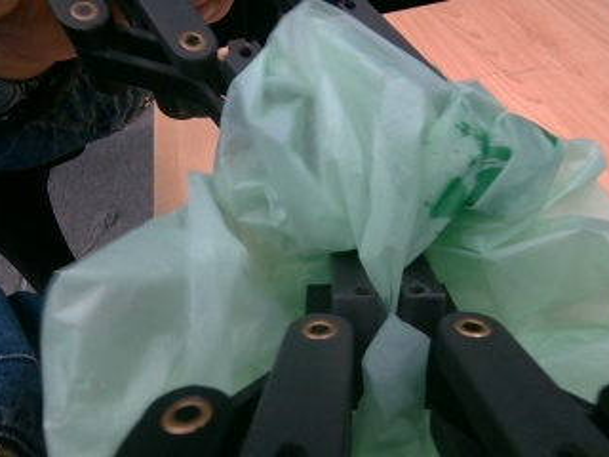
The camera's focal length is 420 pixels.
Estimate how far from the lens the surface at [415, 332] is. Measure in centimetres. about 7.7 cm
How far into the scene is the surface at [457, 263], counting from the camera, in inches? about 4.7 in
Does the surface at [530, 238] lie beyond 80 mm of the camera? yes
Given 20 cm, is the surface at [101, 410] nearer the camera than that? yes
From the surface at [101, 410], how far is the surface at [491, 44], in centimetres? about 47.2 cm
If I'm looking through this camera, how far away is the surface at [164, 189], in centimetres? about 35.8 cm
